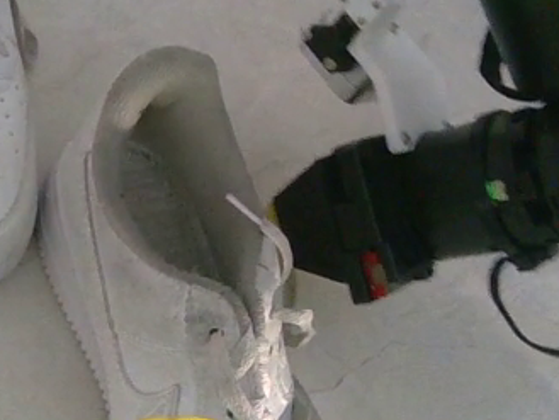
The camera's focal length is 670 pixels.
Give me the depth of point (79, 267). Measure in cm. Tell me briefly.
It's 26.3 cm away.
Give me the depth of point (418, 123). Measure in cm. Tell me briefly.
It's 29.5 cm away.
Give me the depth of point (354, 213). Measure in cm. Tell me briefly.
It's 28.9 cm away.
Give me the depth of point (303, 250). Measure in cm. Tell me briefly.
It's 32.6 cm away.
